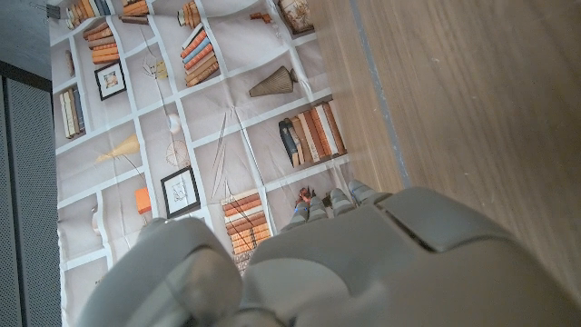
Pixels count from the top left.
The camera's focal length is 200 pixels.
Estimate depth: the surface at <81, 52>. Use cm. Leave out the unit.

67.3

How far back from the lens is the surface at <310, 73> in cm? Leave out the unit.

54.2

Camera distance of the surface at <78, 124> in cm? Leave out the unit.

63.0

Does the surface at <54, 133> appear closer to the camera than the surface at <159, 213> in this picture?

No.

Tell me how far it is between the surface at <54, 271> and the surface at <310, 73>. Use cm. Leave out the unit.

155.7

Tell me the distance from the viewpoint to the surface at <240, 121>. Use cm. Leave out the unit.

55.1

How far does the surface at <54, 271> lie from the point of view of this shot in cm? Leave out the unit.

105.7

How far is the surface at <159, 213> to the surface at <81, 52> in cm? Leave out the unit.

59.2

